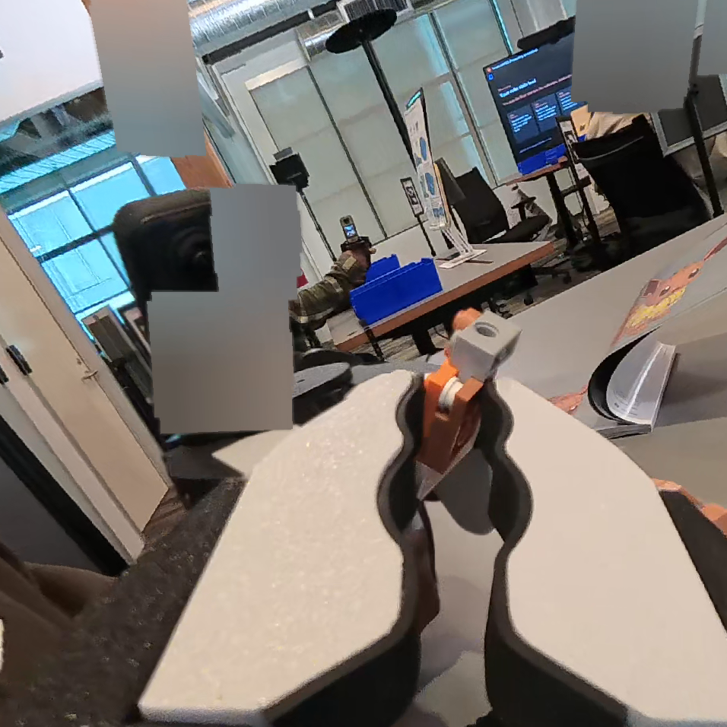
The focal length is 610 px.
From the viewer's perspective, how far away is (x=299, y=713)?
0.06 meters

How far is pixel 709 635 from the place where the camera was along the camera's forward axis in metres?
0.06

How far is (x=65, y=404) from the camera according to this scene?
12.007 ft

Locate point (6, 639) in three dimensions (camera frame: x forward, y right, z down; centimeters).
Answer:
(25.4, -13.6, 11.1)

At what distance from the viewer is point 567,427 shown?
104 mm

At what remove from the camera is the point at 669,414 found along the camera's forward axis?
36.4 cm

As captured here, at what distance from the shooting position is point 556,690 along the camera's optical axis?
62 millimetres

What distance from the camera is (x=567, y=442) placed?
0.10 metres

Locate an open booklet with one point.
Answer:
[675, 316]

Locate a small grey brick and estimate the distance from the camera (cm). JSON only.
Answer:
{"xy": [485, 341], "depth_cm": 13.3}

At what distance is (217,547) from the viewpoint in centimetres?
8.5
